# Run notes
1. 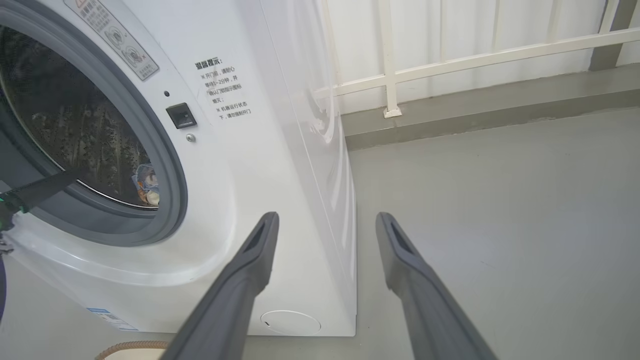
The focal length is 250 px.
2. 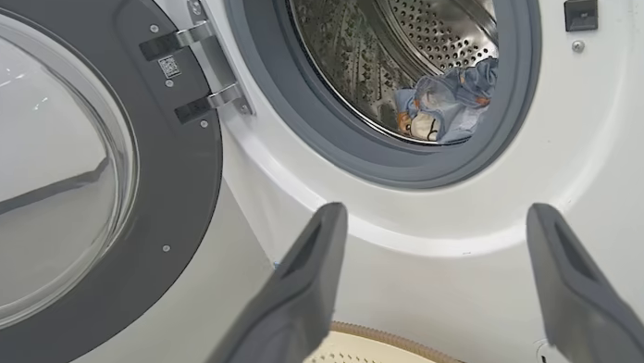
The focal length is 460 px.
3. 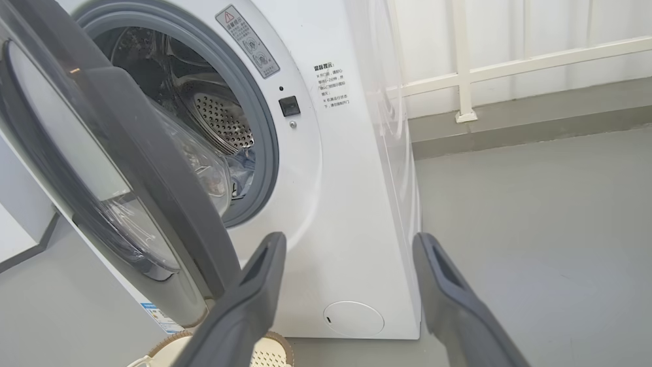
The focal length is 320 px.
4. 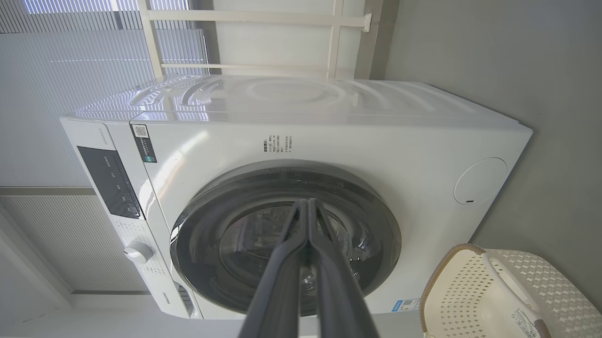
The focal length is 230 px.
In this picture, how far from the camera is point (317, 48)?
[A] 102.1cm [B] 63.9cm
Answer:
[A] 102.1cm
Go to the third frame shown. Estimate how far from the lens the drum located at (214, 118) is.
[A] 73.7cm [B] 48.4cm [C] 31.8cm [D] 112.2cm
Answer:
[A] 73.7cm
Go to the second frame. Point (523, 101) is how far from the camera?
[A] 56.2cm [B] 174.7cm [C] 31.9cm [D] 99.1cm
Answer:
[C] 31.9cm
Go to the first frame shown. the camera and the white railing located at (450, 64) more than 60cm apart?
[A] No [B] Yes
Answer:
[B] Yes
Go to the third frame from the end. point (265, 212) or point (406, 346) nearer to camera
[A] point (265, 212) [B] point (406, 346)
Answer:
[B] point (406, 346)
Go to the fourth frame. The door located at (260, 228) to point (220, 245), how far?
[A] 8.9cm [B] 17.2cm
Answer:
[A] 8.9cm
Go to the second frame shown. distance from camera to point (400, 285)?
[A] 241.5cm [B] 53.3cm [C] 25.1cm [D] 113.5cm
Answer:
[B] 53.3cm
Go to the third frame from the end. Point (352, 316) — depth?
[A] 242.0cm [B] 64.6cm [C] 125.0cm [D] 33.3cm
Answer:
[B] 64.6cm
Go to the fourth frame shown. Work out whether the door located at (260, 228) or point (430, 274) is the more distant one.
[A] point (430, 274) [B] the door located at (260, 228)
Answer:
[A] point (430, 274)
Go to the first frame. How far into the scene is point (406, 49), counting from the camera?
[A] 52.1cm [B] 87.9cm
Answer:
[B] 87.9cm
